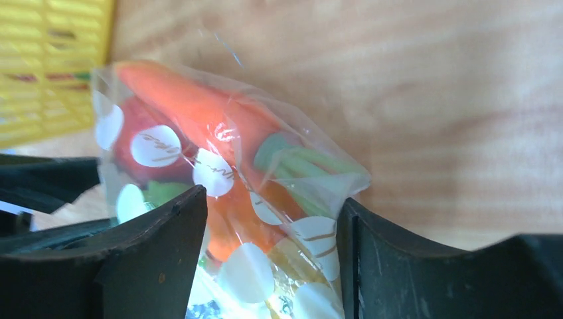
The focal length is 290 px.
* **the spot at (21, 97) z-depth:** 26.5 cm
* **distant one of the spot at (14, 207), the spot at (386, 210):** the spot at (14, 207)
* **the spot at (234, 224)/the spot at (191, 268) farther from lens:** the spot at (234, 224)
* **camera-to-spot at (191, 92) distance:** 16.3 cm
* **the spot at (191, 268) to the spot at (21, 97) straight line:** 27.0 cm
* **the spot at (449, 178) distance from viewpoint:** 15.3 cm
